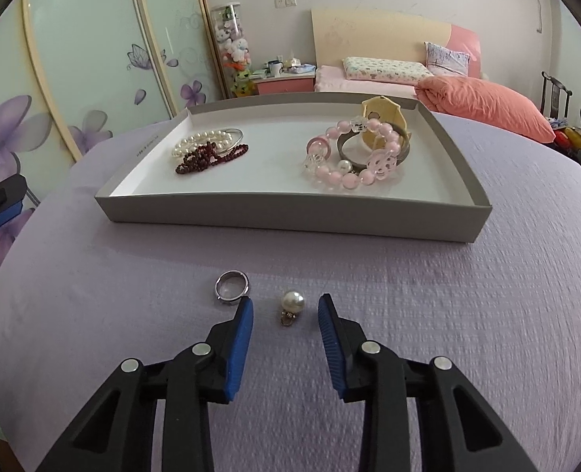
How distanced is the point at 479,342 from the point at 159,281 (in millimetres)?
209

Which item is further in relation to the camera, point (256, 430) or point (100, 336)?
point (100, 336)

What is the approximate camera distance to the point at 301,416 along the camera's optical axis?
9.2cm

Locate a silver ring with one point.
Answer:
[231, 287]

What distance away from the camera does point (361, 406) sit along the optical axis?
9.1 centimetres

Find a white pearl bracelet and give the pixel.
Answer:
(204, 140)

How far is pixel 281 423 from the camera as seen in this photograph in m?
0.090

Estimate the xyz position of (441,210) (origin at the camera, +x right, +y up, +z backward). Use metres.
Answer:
(0.089, 0.015, -0.123)

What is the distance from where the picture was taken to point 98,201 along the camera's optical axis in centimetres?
18.0

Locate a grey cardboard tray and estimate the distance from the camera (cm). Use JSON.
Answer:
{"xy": [287, 216], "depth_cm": 15.3}

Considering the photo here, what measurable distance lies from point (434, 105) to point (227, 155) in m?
1.214

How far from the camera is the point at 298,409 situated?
0.094 m

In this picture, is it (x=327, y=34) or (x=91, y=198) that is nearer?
(x=91, y=198)

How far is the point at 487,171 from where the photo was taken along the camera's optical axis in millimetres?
194

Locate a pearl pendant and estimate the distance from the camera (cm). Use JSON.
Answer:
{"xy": [292, 306], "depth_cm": 12.3}

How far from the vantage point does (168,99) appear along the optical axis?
1.257 metres

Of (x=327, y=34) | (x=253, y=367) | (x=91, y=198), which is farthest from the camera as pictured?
(x=327, y=34)

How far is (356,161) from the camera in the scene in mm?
212

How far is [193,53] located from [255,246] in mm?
2006

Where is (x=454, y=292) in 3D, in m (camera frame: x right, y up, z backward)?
(0.100, -0.034, -0.121)

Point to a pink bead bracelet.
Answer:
(350,154)

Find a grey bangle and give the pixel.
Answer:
(370, 146)

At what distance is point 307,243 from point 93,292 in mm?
180
